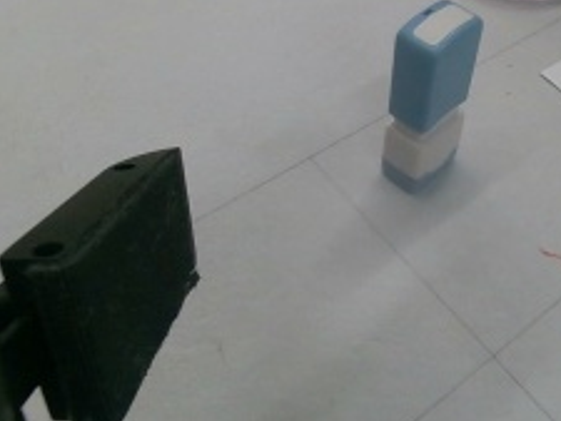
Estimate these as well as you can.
the spot at pixel <98, 153> distance to camera: 0.204 m.
nearer item, the spot at pixel <188, 13> vs the spot at pixel <400, 392>: The spot at pixel <400, 392>.
depth to the spot at pixel <312, 217>: 0.180 m.
